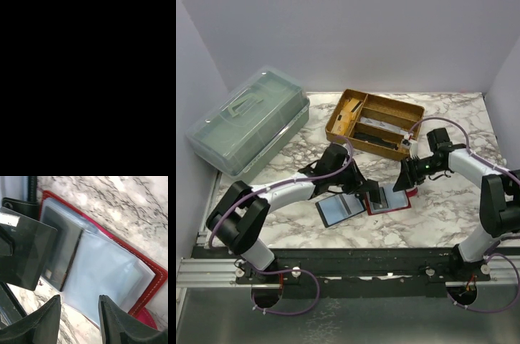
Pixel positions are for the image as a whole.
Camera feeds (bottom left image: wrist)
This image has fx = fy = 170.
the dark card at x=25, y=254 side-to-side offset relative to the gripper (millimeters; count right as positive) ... -58
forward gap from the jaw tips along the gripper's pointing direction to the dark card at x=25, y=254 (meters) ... 0.050
